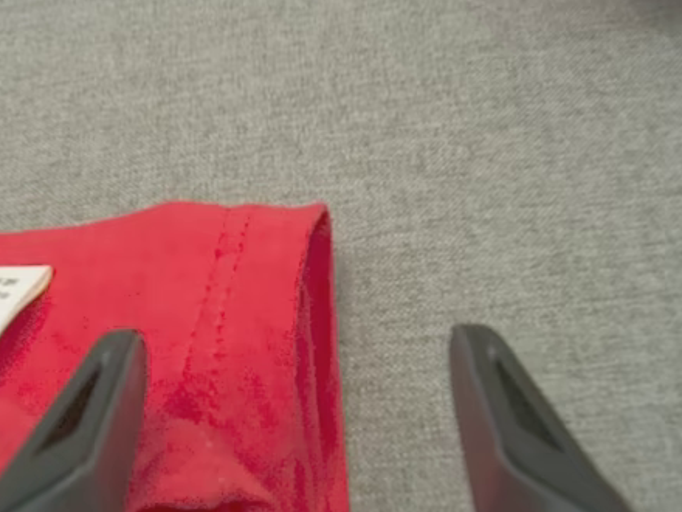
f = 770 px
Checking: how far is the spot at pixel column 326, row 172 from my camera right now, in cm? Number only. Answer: 16.9
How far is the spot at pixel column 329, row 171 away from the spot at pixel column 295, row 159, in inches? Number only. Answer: 0.3
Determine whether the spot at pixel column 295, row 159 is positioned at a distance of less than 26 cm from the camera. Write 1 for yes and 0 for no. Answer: 1
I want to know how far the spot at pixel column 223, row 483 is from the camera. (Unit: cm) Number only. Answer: 10.6
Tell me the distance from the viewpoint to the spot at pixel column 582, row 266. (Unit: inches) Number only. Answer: 5.9
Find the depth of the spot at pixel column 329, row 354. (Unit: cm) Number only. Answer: 13.9
